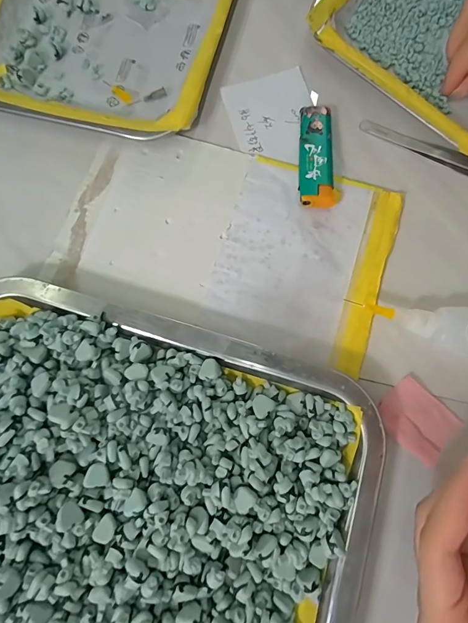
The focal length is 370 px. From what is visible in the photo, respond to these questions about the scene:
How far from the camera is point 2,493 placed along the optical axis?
0.20 metres

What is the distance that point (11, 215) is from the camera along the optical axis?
268 mm

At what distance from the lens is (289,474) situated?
0.677 ft

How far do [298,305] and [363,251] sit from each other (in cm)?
5.6

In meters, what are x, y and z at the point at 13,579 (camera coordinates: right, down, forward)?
(-0.104, 0.125, 0.202)

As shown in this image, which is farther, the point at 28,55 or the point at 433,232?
the point at 28,55

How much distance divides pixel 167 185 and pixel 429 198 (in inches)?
7.29

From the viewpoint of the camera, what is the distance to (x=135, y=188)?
25.8 centimetres

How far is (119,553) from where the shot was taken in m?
0.20

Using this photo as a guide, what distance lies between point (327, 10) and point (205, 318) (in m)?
0.24

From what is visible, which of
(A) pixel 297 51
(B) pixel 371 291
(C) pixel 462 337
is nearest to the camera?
(C) pixel 462 337

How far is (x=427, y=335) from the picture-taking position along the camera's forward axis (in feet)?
0.71

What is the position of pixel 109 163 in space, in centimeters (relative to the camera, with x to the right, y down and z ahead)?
(-8.8, -10.8, 26.2)

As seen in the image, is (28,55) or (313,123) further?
(28,55)

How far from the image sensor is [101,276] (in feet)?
0.82

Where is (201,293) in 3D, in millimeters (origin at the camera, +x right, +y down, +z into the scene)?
(-20, -14, 243)

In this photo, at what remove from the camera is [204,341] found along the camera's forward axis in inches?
8.72

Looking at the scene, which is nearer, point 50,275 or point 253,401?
point 253,401

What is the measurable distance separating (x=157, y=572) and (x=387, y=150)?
291 millimetres

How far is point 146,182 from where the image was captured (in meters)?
0.26

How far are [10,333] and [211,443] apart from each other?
0.432 ft

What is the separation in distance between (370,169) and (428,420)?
0.559 feet

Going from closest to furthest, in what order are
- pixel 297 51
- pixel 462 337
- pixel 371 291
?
pixel 462 337
pixel 371 291
pixel 297 51
